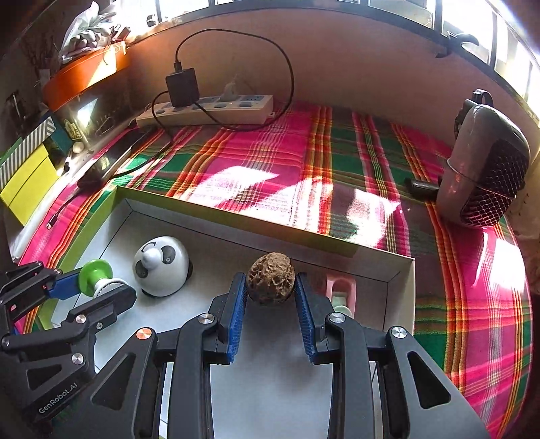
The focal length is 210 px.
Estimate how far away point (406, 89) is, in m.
0.246
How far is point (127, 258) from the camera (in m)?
0.145
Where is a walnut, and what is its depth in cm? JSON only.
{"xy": [271, 283], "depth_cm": 10.2}
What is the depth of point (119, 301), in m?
0.103
